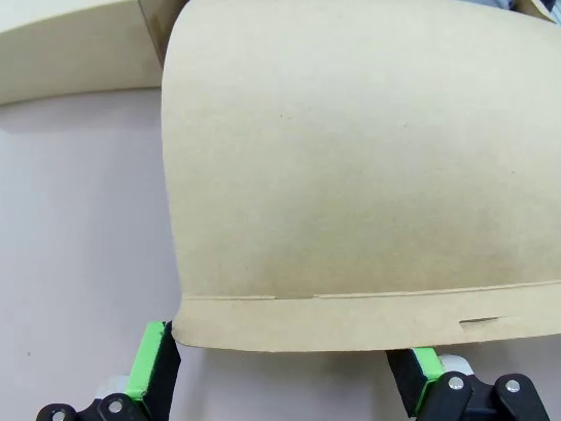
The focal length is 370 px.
the spot at (x=2, y=121) distance from viewpoint (millimeters) = 273
depth separation the spot at (x=357, y=337) to the spot at (x=258, y=280) (millimeters) = 26
est. distance the spot at (x=2, y=121) to the spot at (x=336, y=138) (millimeters) = 316
